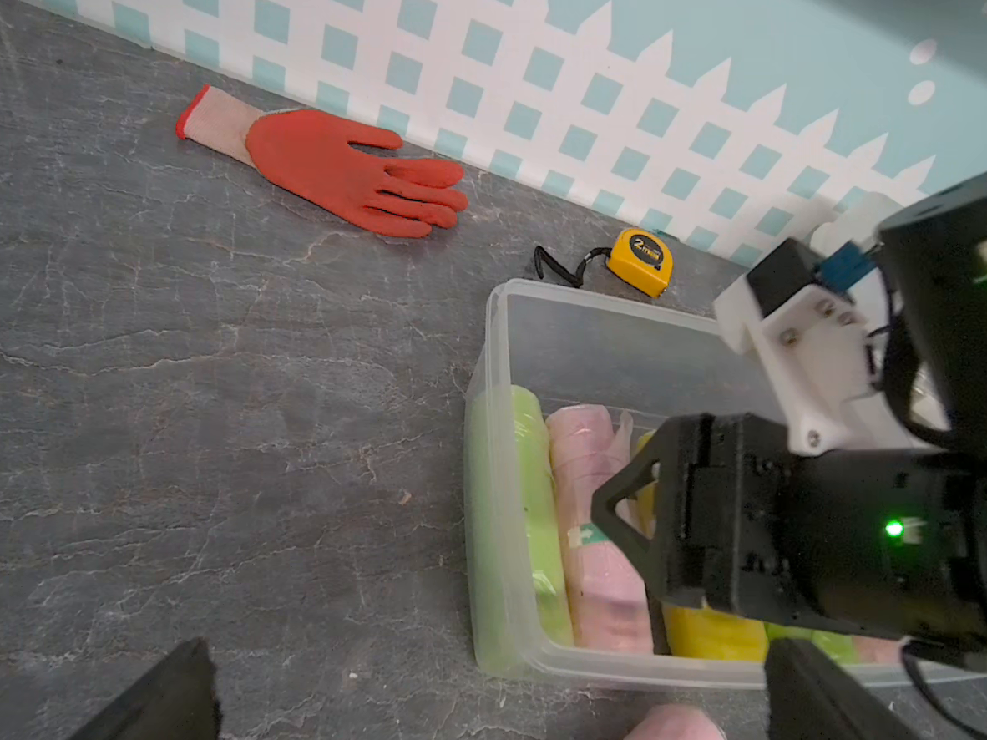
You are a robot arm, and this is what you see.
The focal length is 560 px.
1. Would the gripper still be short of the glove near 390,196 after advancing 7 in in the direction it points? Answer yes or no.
yes
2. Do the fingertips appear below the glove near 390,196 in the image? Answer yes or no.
Yes.
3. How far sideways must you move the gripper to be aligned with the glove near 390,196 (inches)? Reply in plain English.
Measured left/right from the fingertips, the glove near 390,196 sits 3.0 in to the left.
